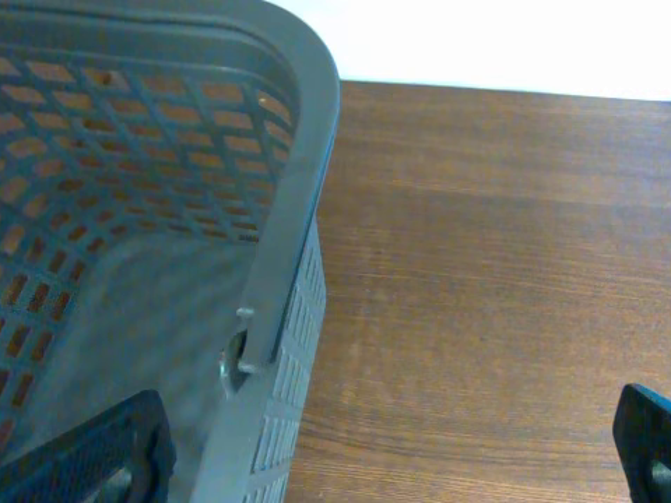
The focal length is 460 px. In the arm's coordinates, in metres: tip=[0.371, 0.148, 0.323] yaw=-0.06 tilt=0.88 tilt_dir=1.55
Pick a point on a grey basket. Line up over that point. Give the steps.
Grey basket: pixel (143, 113)
Going straight down, the gripper lands at: (407, 447)
Error right in the picture ≈ -0.171 m
Error up in the picture ≈ 0.195 m
Picture right, in the arm's axes = (cos(yaw), sin(yaw)) = (cos(-0.06), sin(-0.06)) = (0.998, -0.060)
Picture up, in the arm's axes = (-sin(yaw), cos(yaw)) = (0.060, 0.998)
Move = error right * picture right + error up * picture up = -0.171 * (0.998, -0.060) + 0.195 * (0.060, 0.998) = (-0.159, 0.205) m
New position = tip + move = (0.371, 0.148) + (-0.159, 0.205) = (0.212, 0.353) m
Length of the move = sqrt((-0.159)^2 + 0.205^2) = 0.259 m
Lined up before the move (within 0.02 m)? 0.259 >= 0.02, so no
